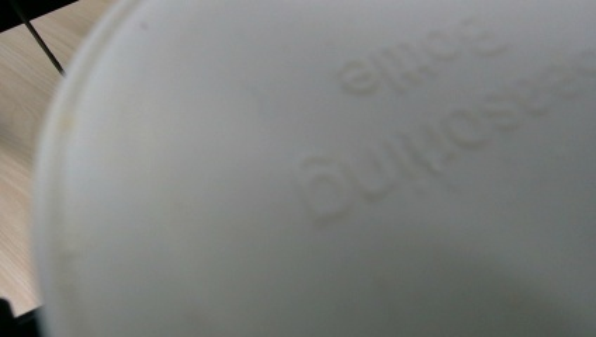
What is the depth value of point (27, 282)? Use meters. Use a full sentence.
Along the camera's viewing axis, point (27, 282) is 0.296 m out.

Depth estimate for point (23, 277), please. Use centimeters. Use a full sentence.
Along the camera's viewing axis, point (23, 277) is 29.8 cm out.

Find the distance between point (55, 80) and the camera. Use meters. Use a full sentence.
From where the picture was taken, point (55, 80) is about 0.459 m away.

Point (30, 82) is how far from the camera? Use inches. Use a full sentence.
The camera is separated from point (30, 82) by 17.9 in.

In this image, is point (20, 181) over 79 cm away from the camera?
no

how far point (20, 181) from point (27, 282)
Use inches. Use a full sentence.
The real-world distance between point (20, 181) and point (27, 282) is approximately 5.1 in.

